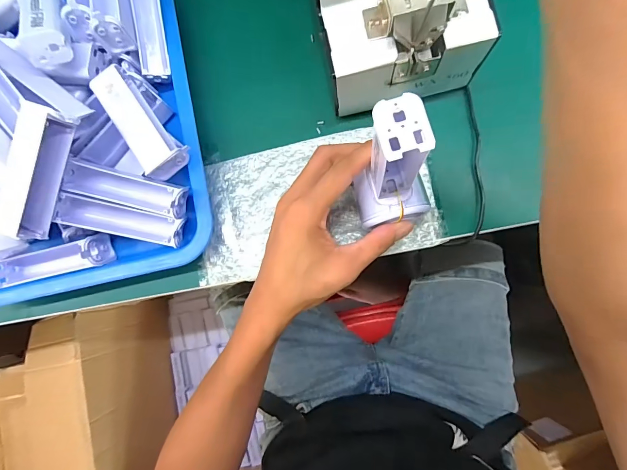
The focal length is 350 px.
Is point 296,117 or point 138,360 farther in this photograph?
point 138,360

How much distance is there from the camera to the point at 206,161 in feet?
1.15

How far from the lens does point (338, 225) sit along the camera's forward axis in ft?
1.08

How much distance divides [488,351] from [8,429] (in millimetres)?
984

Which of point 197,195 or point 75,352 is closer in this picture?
point 197,195

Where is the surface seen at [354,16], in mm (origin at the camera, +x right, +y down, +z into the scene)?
(30, -164, 265)

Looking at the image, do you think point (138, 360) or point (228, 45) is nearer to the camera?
point (228, 45)

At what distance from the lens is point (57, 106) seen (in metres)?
0.30

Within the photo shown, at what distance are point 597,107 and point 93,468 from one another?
0.88 metres

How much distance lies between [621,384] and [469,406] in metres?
0.28

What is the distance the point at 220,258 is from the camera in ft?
1.10

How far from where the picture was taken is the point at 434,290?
533 mm

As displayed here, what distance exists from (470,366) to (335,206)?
1.035ft

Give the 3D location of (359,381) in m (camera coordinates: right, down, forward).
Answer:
(0.059, 0.188, 0.454)

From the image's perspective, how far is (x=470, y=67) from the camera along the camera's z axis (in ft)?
0.98

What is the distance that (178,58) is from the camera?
332 millimetres

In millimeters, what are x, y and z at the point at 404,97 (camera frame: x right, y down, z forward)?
(47, -71, 183)

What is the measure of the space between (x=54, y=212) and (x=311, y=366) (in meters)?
0.34

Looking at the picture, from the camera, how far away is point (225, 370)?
0.32 meters

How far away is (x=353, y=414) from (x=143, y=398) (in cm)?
64.5

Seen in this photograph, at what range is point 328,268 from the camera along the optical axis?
27.1 cm

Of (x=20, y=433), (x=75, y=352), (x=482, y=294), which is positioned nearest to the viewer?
(x=482, y=294)

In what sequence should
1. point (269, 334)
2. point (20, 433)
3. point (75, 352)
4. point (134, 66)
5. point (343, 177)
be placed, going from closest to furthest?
1. point (343, 177)
2. point (269, 334)
3. point (134, 66)
4. point (75, 352)
5. point (20, 433)
